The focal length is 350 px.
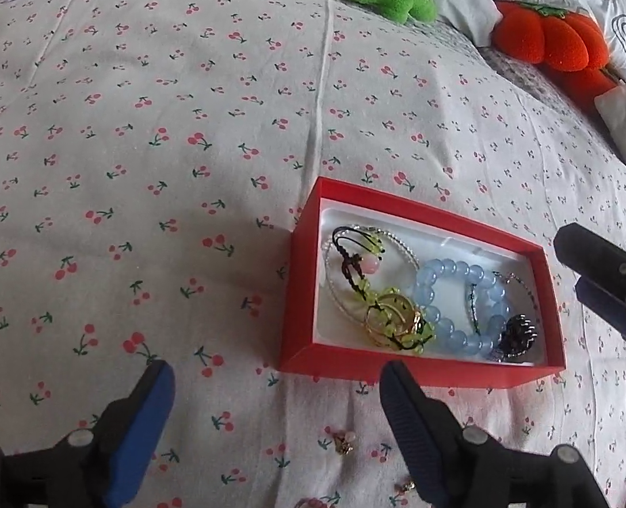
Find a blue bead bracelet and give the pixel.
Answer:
(456, 306)

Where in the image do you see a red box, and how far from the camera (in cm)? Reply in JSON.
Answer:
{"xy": [451, 373], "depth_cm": 17.6}

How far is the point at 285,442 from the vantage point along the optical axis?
0.16m

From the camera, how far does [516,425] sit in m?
0.20

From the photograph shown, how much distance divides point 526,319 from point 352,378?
4.70 inches

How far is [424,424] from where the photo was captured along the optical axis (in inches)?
3.17

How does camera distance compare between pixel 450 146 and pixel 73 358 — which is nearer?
pixel 73 358

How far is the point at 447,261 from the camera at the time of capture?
0.661 feet

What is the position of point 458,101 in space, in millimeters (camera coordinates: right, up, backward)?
(166, 172, -349)

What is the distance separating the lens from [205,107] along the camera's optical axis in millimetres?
254

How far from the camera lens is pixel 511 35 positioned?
57.4cm

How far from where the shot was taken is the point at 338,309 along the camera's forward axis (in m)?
0.17

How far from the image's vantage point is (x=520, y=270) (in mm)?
224

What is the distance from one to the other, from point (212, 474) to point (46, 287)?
0.14m

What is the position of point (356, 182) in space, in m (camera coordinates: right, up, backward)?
(0.032, 0.052, -0.255)

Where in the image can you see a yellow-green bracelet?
(397, 323)

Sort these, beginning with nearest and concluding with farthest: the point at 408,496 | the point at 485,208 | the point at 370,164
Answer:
1. the point at 408,496
2. the point at 370,164
3. the point at 485,208

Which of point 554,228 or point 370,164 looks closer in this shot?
point 370,164

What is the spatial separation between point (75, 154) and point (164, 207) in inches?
3.46

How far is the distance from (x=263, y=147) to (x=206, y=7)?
200mm
